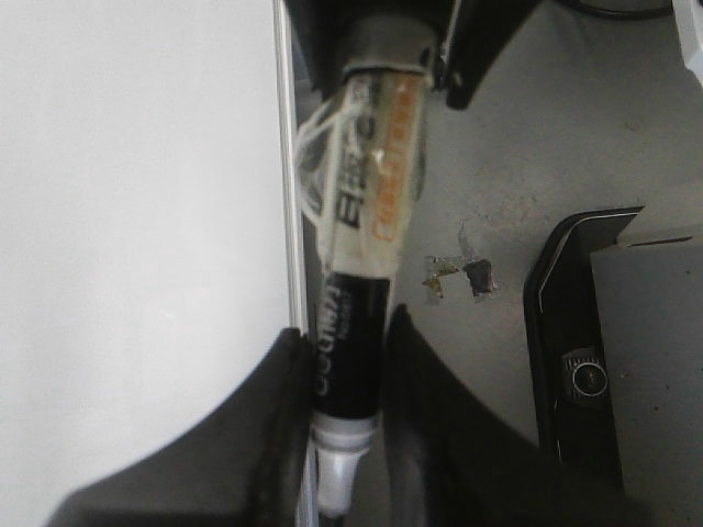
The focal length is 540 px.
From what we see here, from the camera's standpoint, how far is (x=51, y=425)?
0.277 m

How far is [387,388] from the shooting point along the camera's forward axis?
0.111 m

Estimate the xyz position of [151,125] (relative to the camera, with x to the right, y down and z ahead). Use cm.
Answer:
(-12.9, -7.4, 34.8)

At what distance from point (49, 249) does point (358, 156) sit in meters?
0.249

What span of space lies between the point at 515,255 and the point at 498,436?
0.960m

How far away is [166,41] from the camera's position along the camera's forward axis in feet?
1.212

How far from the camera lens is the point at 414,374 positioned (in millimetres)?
89

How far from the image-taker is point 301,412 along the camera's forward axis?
9.3cm

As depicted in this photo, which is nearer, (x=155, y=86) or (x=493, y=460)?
(x=493, y=460)

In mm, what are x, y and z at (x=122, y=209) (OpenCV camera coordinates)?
(-137, -19, 324)

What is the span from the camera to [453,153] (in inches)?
41.10

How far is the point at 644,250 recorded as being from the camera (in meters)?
0.680

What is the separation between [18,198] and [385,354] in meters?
0.253

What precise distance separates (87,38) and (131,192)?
0.095 meters

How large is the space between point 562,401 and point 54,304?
76.1 centimetres

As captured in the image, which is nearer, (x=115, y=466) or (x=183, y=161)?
(x=115, y=466)

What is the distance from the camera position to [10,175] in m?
0.282

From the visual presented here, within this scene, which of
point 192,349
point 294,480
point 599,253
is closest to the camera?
point 294,480

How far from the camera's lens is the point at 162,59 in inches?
14.34

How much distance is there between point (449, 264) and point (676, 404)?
0.450 meters

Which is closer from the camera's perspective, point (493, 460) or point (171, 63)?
point (493, 460)

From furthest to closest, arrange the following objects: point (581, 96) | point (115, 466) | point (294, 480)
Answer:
point (581, 96)
point (115, 466)
point (294, 480)

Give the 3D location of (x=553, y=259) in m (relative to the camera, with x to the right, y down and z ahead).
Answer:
(0.331, 0.031, 0.897)
